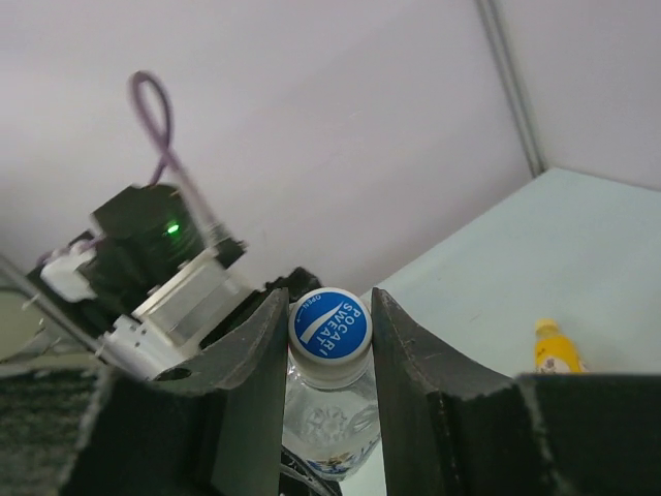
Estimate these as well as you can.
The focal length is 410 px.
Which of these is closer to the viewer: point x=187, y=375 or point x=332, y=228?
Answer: point x=187, y=375
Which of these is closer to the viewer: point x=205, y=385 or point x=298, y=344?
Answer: point x=205, y=385
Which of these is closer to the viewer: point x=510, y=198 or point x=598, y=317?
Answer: point x=598, y=317
